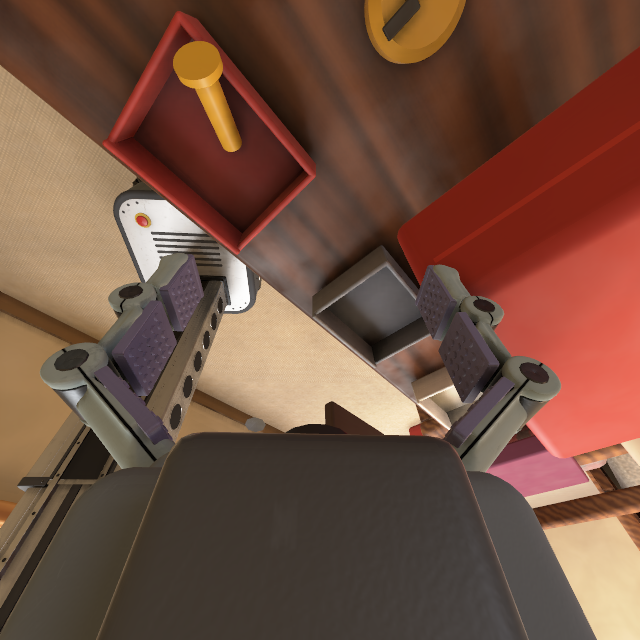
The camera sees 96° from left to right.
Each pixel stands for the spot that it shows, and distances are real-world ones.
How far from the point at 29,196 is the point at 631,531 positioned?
3.336 meters

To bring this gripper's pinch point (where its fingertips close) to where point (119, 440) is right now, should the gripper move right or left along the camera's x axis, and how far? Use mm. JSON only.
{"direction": "left", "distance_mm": 45}

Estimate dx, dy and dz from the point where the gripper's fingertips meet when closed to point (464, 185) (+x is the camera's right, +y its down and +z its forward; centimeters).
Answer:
(10.3, -7.2, 5.8)

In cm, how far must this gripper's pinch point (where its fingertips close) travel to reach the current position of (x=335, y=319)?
21.2

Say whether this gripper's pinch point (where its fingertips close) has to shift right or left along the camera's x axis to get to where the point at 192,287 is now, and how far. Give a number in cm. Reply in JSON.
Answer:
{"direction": "left", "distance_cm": 5.3}

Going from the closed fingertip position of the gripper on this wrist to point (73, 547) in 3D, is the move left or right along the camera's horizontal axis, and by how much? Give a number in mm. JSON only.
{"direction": "left", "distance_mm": 30}

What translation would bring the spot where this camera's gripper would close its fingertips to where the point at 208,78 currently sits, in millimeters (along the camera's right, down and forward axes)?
(-61, -121, 29)

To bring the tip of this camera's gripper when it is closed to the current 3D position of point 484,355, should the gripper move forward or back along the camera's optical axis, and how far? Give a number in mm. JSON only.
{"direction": "back", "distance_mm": 47}

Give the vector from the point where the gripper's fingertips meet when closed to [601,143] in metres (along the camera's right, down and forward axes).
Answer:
(0.140, -0.066, 0.000)

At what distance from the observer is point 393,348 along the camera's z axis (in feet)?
1.192

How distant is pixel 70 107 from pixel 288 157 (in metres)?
0.173

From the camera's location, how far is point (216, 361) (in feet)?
5.616

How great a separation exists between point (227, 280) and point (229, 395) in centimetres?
113.6

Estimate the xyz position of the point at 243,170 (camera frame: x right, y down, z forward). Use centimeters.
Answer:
(-6.6, -13.0, 24.9)

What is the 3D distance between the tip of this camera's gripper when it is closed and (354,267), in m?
0.181

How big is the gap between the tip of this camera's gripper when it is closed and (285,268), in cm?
19.2

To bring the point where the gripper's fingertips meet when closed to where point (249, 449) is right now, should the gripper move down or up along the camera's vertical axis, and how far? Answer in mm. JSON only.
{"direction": "down", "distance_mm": 33}

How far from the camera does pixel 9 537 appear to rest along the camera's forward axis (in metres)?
0.460

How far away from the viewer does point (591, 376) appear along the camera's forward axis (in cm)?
18.5

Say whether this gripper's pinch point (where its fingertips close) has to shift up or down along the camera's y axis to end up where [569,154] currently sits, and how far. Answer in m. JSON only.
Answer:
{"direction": "up", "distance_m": 0.066}
